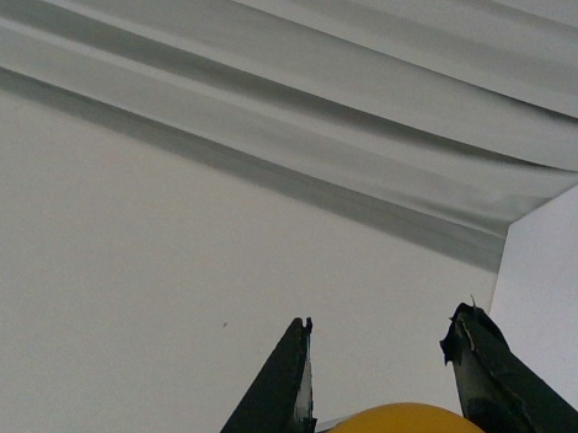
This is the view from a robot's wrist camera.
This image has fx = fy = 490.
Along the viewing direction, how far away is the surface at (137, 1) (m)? approximately 0.560 metres
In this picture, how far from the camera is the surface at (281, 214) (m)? approximately 0.883 metres
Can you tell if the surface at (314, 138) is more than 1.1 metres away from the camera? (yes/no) no
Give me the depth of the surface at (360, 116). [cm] approximately 64.3 centimetres
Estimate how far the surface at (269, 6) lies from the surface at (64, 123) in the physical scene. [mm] approximately 582 millimetres
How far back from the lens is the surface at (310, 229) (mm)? approximately 877 millimetres
